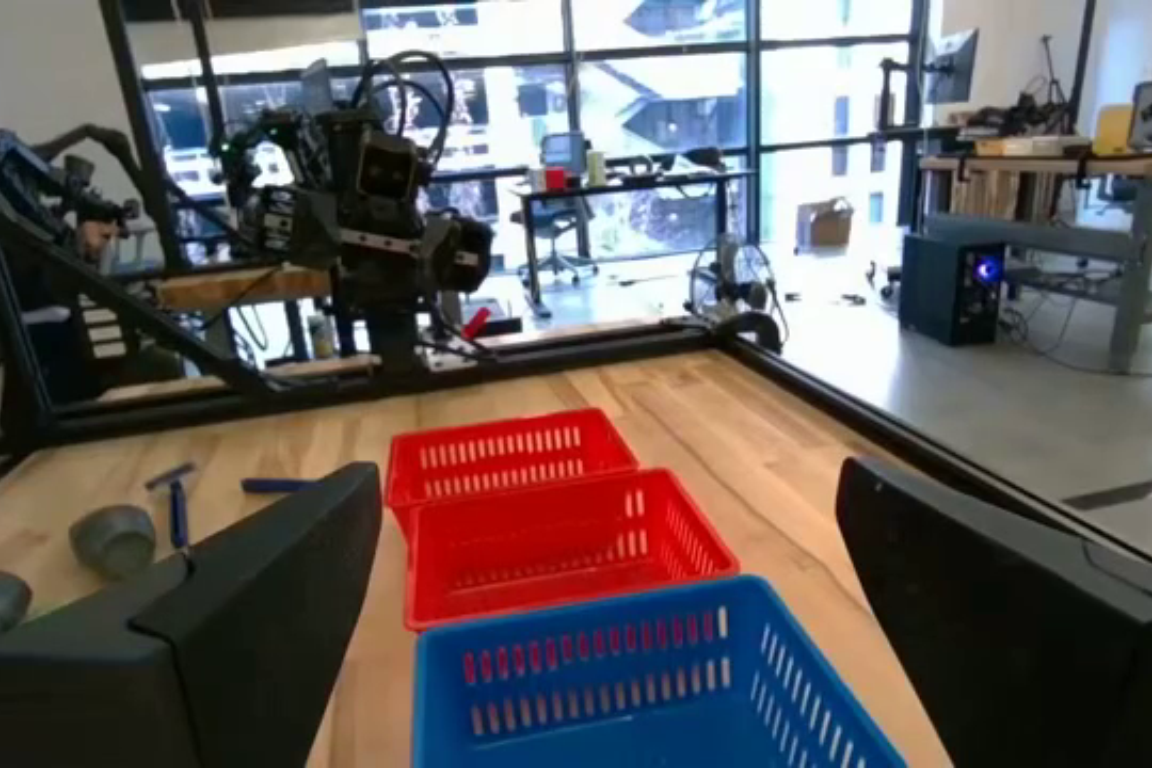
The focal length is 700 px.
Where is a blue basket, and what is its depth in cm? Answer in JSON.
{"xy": [675, 679], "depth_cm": 30.8}
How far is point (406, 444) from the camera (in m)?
0.491
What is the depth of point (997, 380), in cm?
277.4
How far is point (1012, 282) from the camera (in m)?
3.284
